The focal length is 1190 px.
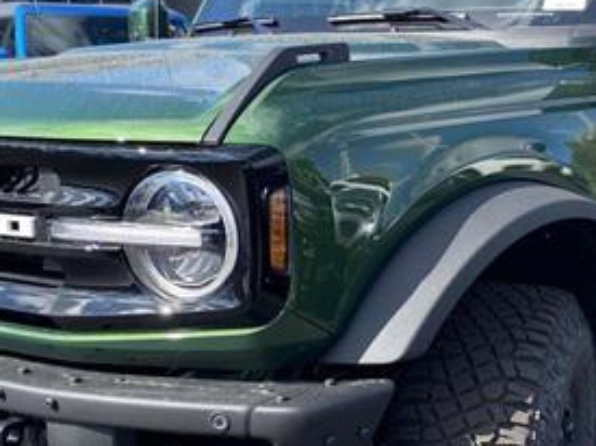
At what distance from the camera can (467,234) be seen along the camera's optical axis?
2424 mm

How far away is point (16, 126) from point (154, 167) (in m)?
0.34

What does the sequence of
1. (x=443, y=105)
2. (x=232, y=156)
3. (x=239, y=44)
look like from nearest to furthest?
(x=232, y=156)
(x=443, y=105)
(x=239, y=44)

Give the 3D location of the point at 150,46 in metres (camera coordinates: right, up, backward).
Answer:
(-0.44, 0.53, -3.63)

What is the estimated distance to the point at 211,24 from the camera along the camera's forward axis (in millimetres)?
4043

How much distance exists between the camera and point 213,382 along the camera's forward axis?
7.48ft

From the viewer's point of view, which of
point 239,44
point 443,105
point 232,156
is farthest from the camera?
point 239,44

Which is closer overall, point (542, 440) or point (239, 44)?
point (542, 440)

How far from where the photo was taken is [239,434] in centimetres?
215

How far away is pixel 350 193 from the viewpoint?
2305 millimetres

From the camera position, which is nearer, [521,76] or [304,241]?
[304,241]

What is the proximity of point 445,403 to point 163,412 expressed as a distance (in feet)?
2.07

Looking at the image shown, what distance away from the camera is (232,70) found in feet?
8.37

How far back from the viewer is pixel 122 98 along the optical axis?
7.90 ft

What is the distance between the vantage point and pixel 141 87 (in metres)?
2.49

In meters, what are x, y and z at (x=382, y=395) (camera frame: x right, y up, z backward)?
(0.16, -0.33, -2.26)

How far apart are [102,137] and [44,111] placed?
21 centimetres

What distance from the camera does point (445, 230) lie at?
2441 mm

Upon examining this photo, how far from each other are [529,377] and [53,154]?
1.08 meters

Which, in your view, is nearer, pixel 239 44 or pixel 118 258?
pixel 118 258

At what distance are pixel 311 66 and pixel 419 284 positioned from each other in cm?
48

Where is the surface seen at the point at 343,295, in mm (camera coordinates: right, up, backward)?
(88, -140, -2292)

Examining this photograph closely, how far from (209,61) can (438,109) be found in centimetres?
57
